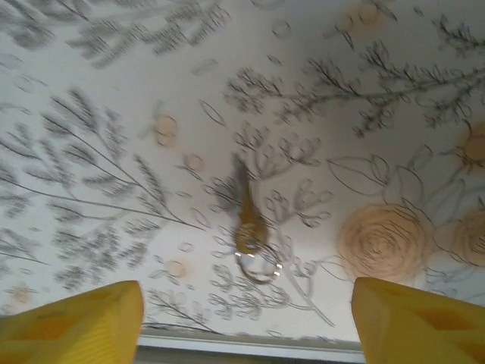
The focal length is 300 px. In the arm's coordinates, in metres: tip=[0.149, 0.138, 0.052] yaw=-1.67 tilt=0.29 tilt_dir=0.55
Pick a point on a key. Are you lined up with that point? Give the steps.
Key: at (247, 208)
Spot straight below the gripper: (263, 240)
Gap right in the picture ≈ -0.006 m
Gap up in the picture ≈ 0.014 m
Picture right, in the arm's axes = (cos(yaw), sin(yaw)) = (cos(-1.67), sin(-1.67)) = (-0.099, -0.995)
Picture up, in the arm's axes = (-sin(yaw), cos(yaw)) = (0.995, -0.099)
Move = gap right * picture right + gap up * picture up = -0.006 * (-0.099, -0.995) + 0.014 * (0.995, -0.099) = (0.015, 0.005) m
New position = tip + move = (0.149, 0.138) + (0.015, 0.005) = (0.164, 0.143) m
Distance to move = sqrt(0.015^2 + 0.005^2) = 0.016 m
Lined up (within 0.02 m)? 0.016 < 0.02, so yes
